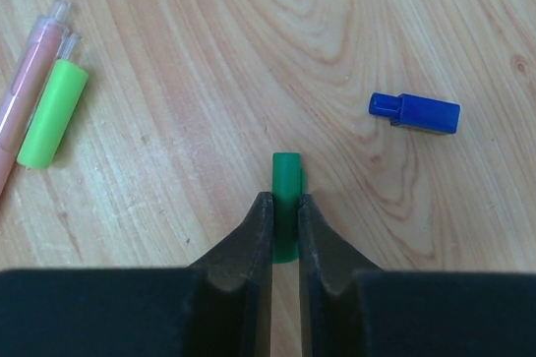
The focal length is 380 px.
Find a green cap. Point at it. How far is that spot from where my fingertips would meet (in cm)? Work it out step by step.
Where the fingertips would meet: at (273, 201), depth ≈ 14.9 cm
Green cap: at (67, 82), depth ≈ 14.2 cm
Forward = object depth - fingertip depth = 14.2 - 14.9 = -0.7 cm
Right of the fingertips ≈ -7.7 cm
Down from the fingertips ≈ -4.5 cm
Distance = √(forward² + right² + down²) = √((-0.7)² + (-7.7)² + (-4.5)²) = 8.9 cm
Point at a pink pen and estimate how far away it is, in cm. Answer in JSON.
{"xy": [5, 134], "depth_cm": 14.4}
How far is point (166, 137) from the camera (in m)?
0.155
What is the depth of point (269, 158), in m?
0.157
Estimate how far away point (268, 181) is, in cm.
15.6
